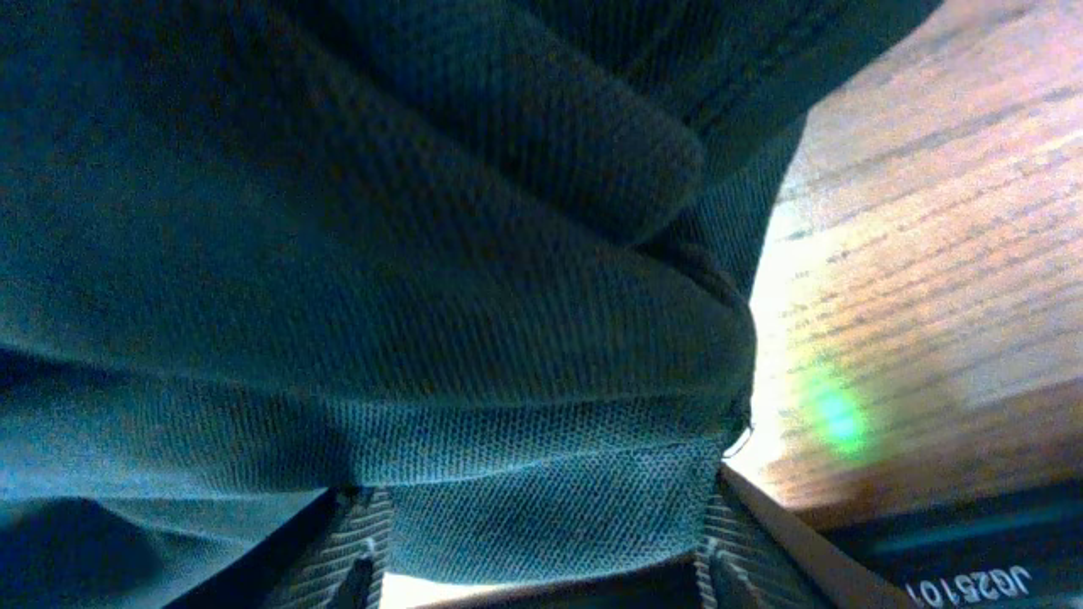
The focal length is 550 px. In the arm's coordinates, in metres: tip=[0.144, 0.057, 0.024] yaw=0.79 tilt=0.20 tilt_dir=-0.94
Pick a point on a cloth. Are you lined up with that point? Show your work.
Cloth: at (384, 217)
Spot straight below the gripper: (535, 492)
Error right in the picture ≈ -0.020 m
Error up in the picture ≈ 0.052 m
Picture right, in the arm's axes = (cos(yaw), sin(yaw)) = (cos(0.79), sin(0.79)) = (0.704, 0.710)
Picture up, in the arm's axes = (-sin(yaw), cos(yaw)) = (-0.710, 0.704)
Move = error right · picture right + error up · picture up = -0.020 · (0.704, 0.710) + 0.052 · (-0.710, 0.704) = (-0.051, 0.022) m
Target = tip + move = (0.144, 0.057) + (-0.051, 0.022) = (0.093, 0.079) m
Length of the move = √((-0.051)² + 0.022²) = 0.056 m
Lined up (within 0.02 m)? 0.056 ≥ 0.02, so no
